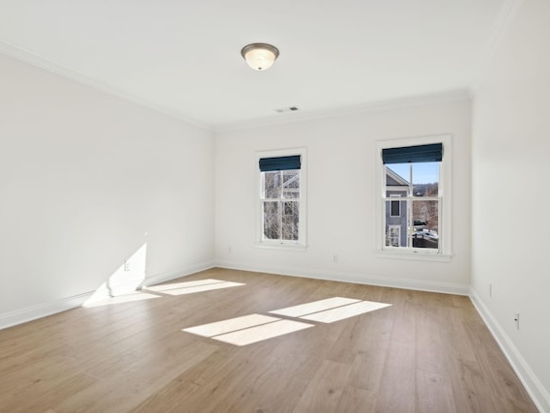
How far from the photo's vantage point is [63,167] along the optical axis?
3397mm

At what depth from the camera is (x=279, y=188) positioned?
5520 millimetres

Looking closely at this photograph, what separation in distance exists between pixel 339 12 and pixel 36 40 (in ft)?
9.19

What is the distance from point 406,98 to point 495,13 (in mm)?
1883

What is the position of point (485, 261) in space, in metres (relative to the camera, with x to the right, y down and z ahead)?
(2.24, 0.59, 3.29)

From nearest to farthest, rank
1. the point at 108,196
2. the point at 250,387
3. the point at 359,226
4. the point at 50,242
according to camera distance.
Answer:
the point at 250,387 → the point at 50,242 → the point at 108,196 → the point at 359,226

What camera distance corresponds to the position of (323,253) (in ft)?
16.6

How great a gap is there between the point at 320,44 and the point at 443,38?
3.70 ft

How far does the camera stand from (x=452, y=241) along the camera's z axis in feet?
14.0

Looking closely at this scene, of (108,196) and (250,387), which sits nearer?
(250,387)

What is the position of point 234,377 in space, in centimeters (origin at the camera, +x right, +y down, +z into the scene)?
(-29, 122, 215)

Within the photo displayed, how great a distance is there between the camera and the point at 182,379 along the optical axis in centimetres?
211

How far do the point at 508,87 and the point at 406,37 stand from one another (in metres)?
0.96

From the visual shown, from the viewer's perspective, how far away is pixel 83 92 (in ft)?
11.8

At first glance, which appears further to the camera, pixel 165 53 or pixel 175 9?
pixel 165 53

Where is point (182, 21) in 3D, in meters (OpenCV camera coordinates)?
(-0.79, -1.56, 2.53)

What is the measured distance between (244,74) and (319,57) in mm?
926

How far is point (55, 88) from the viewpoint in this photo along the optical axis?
10.9 ft

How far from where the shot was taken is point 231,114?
5.13 m

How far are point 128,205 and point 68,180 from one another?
2.86 ft

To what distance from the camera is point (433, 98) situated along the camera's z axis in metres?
4.30

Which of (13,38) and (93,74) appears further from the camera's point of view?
(93,74)

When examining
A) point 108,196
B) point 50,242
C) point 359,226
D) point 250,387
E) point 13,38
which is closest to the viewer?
point 250,387
